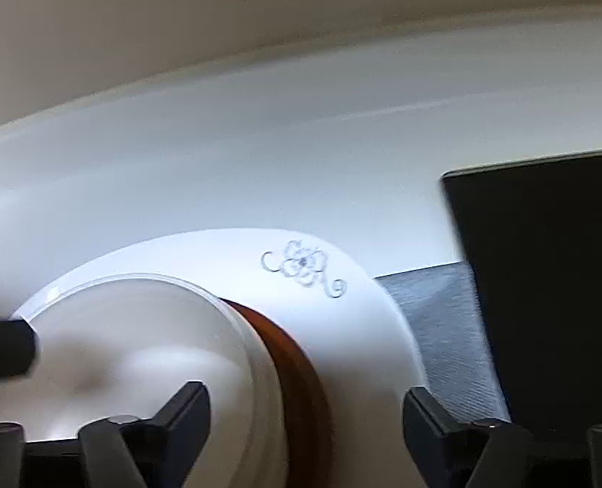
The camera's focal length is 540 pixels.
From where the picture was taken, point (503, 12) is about 31 cm away.
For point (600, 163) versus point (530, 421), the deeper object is point (600, 163).
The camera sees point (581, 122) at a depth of 31 cm.
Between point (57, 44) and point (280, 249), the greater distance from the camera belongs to point (57, 44).
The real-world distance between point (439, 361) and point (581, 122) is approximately 20 cm.
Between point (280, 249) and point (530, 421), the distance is 13 cm.
